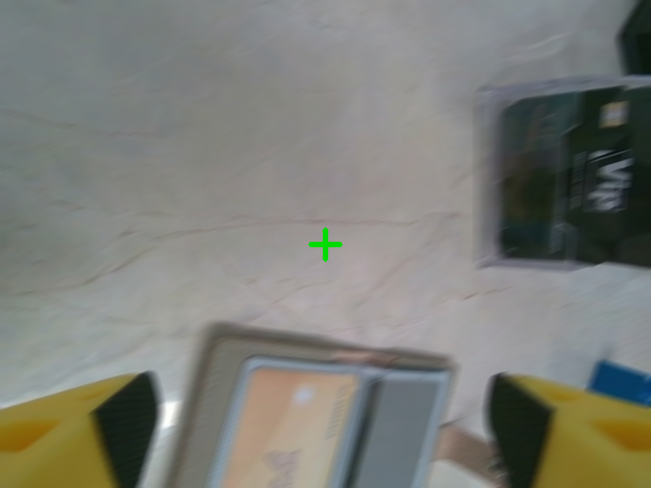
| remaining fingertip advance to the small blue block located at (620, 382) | 20.6 centimetres |
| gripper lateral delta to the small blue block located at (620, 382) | 28.0 centimetres right |
